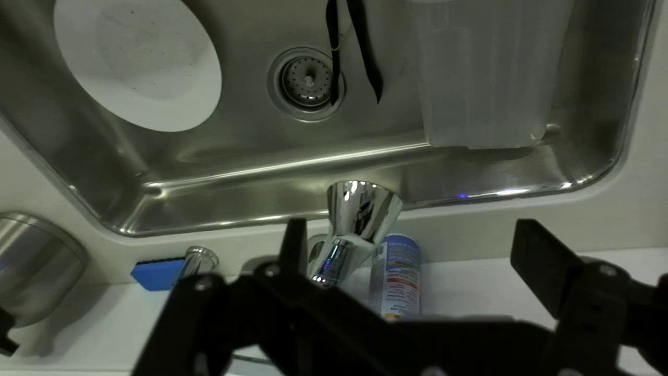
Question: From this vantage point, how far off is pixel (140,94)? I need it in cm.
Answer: Around 57.8 centimeters.

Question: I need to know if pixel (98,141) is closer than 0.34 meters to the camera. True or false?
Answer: False.

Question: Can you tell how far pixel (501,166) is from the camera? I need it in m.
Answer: It's 0.507 meters away.

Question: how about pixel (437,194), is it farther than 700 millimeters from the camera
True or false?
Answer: False.

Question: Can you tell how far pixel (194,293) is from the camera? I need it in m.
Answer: Around 0.103 meters.

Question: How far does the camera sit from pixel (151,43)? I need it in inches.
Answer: Around 20.5 inches.

